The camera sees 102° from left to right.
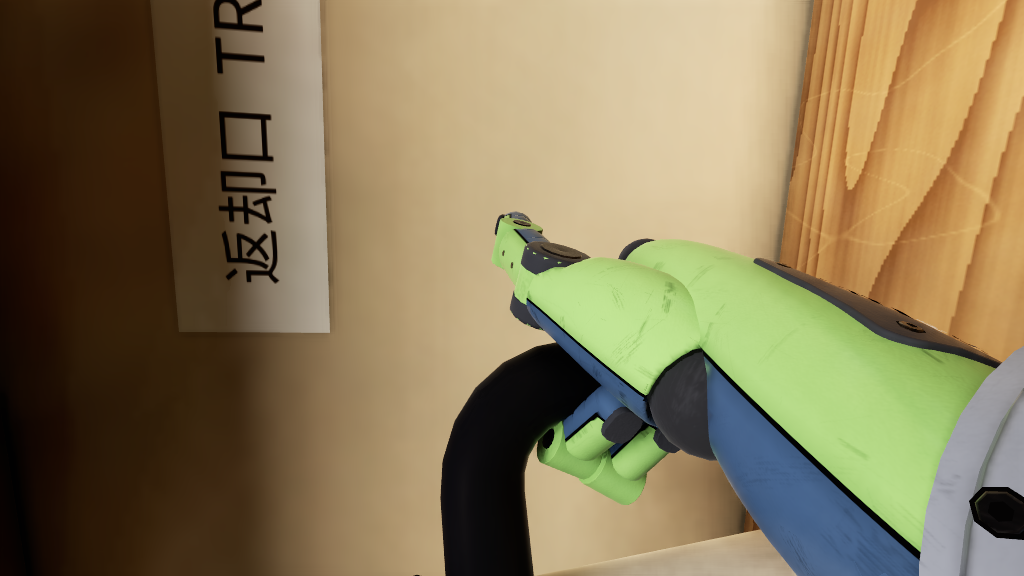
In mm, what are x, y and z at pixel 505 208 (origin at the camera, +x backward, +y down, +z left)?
(-301, -58, 5)

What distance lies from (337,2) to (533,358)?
28.0 cm

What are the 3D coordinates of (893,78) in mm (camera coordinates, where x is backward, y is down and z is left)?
(-241, -121, -221)

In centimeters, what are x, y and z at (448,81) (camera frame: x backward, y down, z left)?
(-28.3, -14.1, 4.3)

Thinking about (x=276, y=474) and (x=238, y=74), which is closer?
(x=238, y=74)

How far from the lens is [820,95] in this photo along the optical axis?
29.0 cm

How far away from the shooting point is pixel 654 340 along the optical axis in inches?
3.16

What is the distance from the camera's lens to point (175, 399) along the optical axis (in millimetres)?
295

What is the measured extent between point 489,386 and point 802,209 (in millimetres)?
300

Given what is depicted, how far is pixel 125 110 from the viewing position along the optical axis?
0.868ft

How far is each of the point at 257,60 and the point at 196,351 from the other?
20.1 cm

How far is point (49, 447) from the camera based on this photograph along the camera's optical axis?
0.954ft

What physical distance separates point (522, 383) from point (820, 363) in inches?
2.84

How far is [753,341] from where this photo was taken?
0.216 feet

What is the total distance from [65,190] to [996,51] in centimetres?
52.1

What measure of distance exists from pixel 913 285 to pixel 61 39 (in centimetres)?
52.0

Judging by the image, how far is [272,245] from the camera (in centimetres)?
28.5

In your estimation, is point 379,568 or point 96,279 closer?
point 96,279

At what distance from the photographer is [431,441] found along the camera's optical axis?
1.056 feet

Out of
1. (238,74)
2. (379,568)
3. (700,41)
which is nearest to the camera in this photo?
(238,74)

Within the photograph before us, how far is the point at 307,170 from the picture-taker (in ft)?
0.921

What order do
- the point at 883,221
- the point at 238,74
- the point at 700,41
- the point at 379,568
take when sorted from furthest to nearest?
1. the point at 379,568
2. the point at 700,41
3. the point at 238,74
4. the point at 883,221

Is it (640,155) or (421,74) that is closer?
(421,74)
